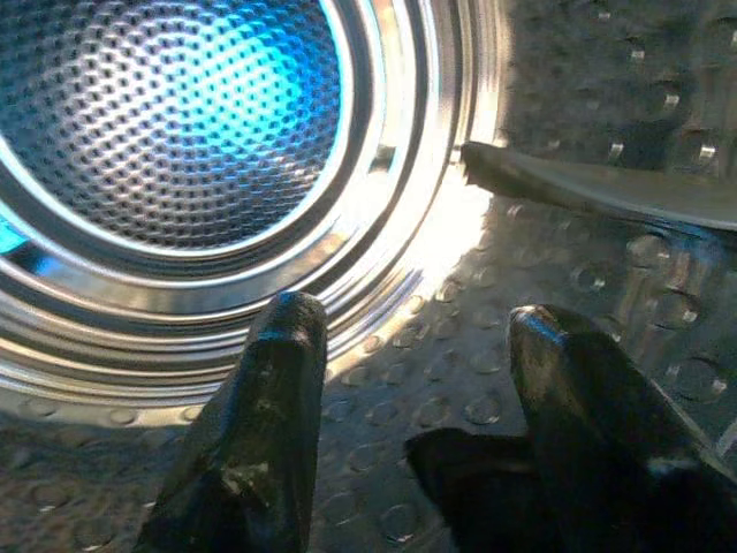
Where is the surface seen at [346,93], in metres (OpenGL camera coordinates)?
(-0.027, 0.187, -0.485)

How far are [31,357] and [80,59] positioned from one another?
25.5 cm

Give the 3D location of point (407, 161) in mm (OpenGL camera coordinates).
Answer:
(37, 120, -498)

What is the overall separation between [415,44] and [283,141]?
0.532 ft

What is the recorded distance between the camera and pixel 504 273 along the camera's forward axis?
42.4cm

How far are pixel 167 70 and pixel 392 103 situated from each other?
8.48 inches

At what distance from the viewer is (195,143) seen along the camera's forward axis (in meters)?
0.453

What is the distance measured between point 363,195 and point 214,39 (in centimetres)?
20.2

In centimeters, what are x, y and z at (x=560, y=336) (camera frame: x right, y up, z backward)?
(3.1, -1.0, -7.8)

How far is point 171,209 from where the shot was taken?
46.2 centimetres

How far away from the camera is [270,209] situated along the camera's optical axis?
0.496 metres

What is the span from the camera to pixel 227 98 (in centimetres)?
45.1

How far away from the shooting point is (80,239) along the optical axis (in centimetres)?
43.1

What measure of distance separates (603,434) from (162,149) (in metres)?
0.466

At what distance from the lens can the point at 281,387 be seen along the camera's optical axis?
2.51 inches

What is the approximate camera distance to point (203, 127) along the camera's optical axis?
451 mm

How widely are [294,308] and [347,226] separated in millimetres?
423

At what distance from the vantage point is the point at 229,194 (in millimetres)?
478
